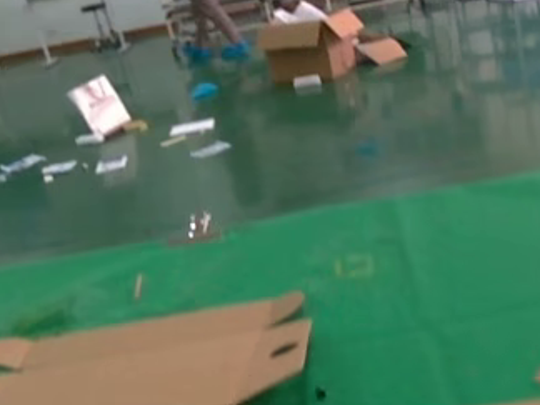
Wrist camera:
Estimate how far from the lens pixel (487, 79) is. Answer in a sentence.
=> Pixel (487, 79) appears at a camera distance of 398.8 cm.
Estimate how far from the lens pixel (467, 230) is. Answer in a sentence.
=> Pixel (467, 230) appears at a camera distance of 68.5 cm.
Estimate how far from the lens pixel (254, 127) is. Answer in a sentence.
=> Pixel (254, 127) appears at a camera distance of 395.7 cm.
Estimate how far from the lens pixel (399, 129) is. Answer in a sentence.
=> Pixel (399, 129) appears at a camera distance of 345.8 cm.
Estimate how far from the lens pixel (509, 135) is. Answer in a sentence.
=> Pixel (509, 135) appears at a camera distance of 309.6 cm.
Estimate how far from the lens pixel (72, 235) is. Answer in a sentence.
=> Pixel (72, 235) appears at a camera distance of 301.0 cm.
